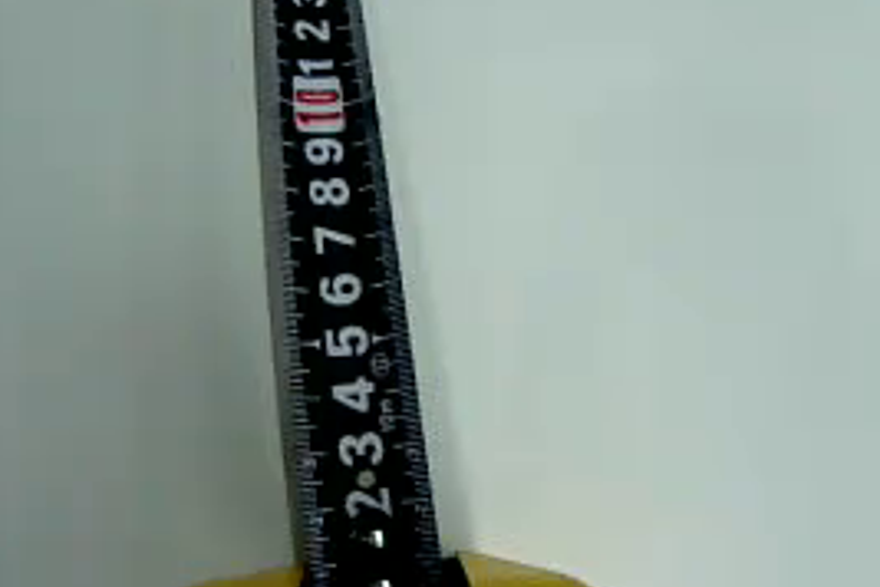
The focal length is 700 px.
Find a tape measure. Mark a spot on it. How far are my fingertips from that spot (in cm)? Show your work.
Where the fingertips would meet: at (382, 554), depth ~ 12.5 cm
Tape measure: at (347, 367), depth ~ 12.3 cm
Ahead = object depth - fingertip depth = 12.3 - 12.5 = -0.2 cm
Right of the fingertips ~ -0.7 cm
Down from the fingertips ~ -3.8 cm
Distance = sqrt(ahead**2 + right**2 + down**2) = sqrt((-0.2)**2 + (-0.7)**2 + (-3.8)**2) = 3.9 cm
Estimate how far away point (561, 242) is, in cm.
14.5
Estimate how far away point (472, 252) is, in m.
0.15
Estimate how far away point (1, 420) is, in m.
0.14
